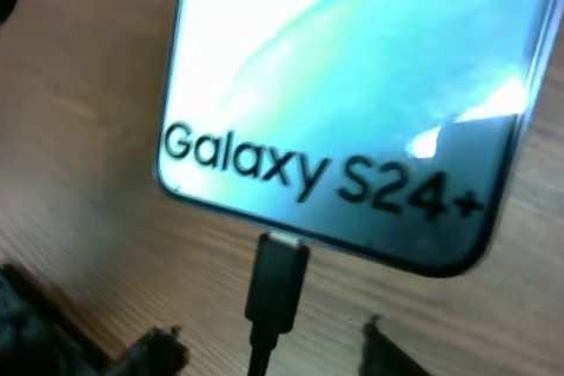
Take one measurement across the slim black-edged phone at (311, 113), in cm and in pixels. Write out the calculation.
Physical span: about 7.3 cm
Edge pixels: (167, 94), (519, 141)
Span in the image = sqrt((519 - 167)^2 + (141 - 94)^2) = 355 px
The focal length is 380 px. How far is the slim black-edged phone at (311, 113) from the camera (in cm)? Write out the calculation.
Depth = focal length * physical span / span in the image = 380 * 7.3 / 355 = 7.8 cm
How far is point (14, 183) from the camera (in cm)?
45.1
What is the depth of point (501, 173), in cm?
6.3
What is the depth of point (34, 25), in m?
0.455
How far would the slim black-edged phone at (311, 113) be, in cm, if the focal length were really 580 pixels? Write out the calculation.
Depth = focal length * physical span / span in the image = 580 * 7.3 / 355 = 11.9 cm
